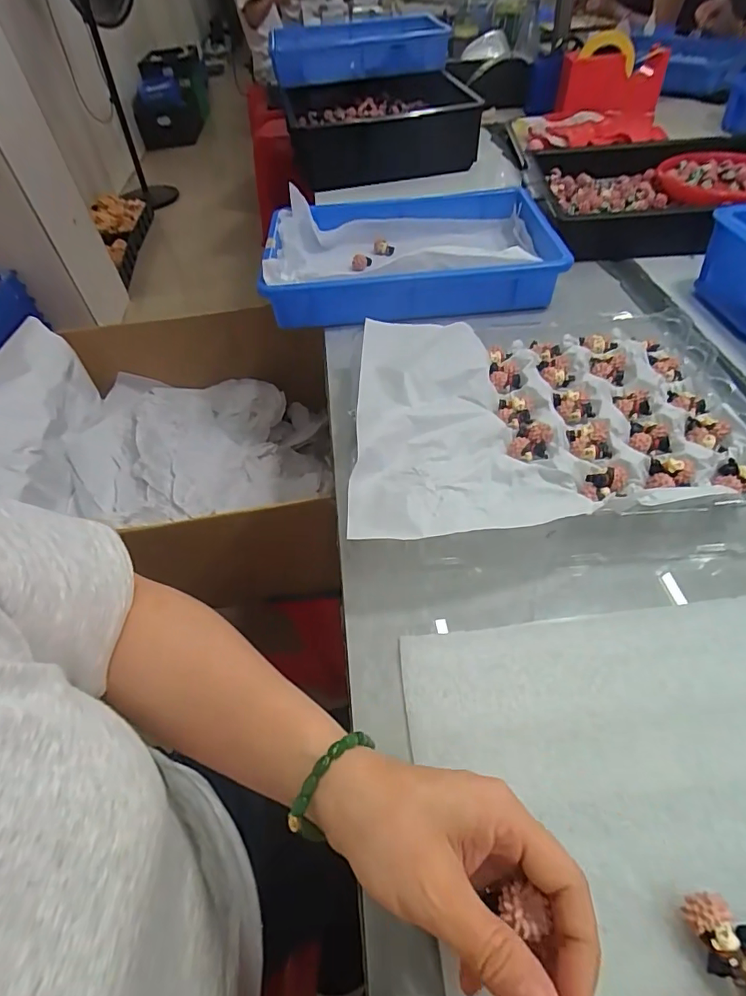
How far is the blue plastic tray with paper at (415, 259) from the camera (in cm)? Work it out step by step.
Endpoints: (262, 257), (573, 257)
Actual span ≈ 41.3 cm
Apparent span = 573 - 262 = 311 px
Focal length ≈ 490 px
Distance = focal length * actual span / apparent span = 490 * 41.3 / 311 = 65.1 cm
